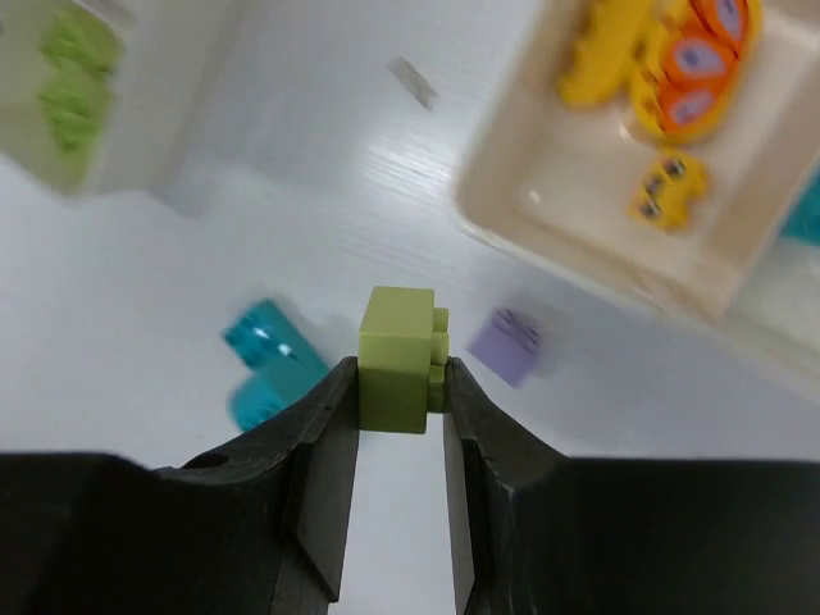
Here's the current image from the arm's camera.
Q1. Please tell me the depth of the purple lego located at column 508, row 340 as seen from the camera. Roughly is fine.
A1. Roughly 26 cm from the viewpoint.

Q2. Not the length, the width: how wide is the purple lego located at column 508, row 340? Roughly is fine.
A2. Around 3 cm, I'd say.

